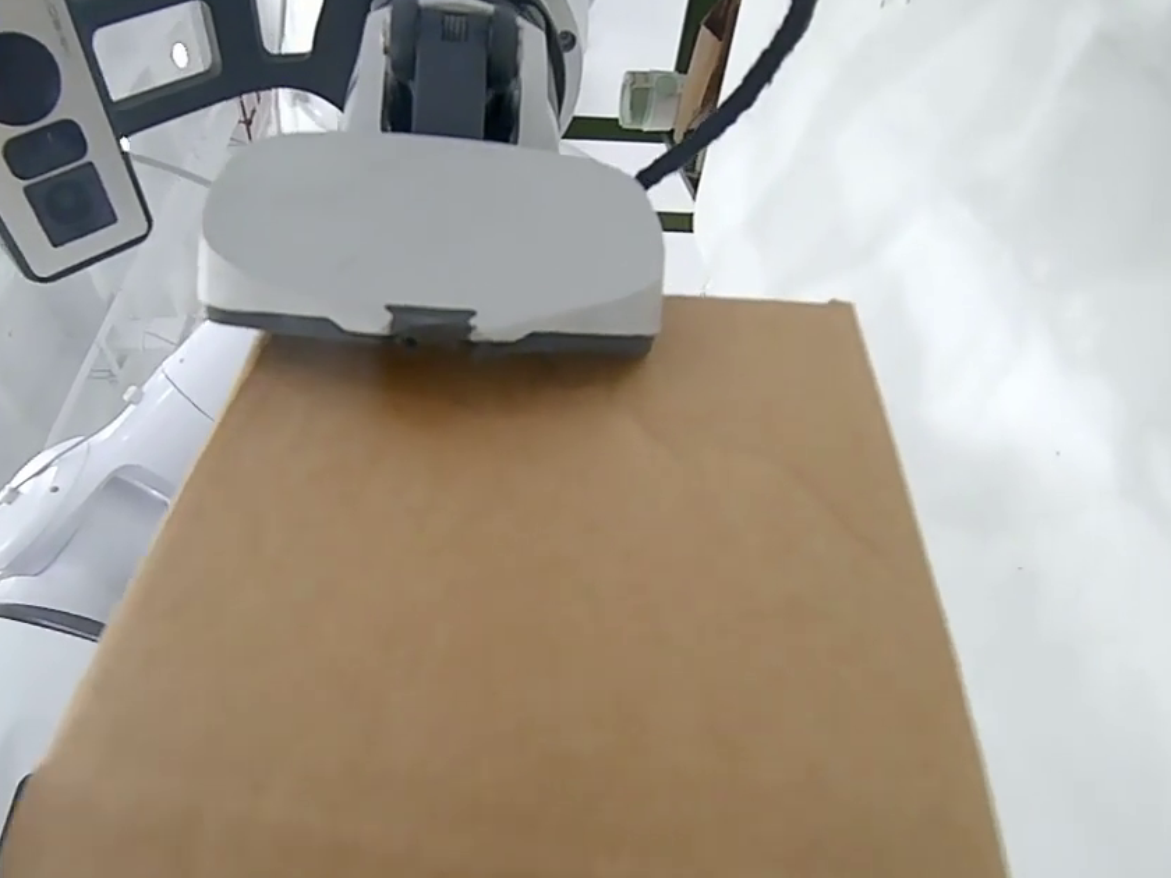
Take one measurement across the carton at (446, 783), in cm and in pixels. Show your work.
Real span ≈ 8.0 cm
Edges: (28, 783), (986, 783)
Span in the image = 986 - 28 = 958 px
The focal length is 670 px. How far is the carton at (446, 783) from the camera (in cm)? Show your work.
Depth = focal length · real span / span in the image = 670 · 8.0 / 958 = 5.6 cm
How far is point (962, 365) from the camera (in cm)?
26.7
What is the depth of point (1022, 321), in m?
0.234
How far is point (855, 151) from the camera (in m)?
0.330
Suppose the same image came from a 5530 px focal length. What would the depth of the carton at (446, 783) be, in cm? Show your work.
Depth = focal length · real span / span in the image = 5530 · 8.0 / 958 = 46.2 cm
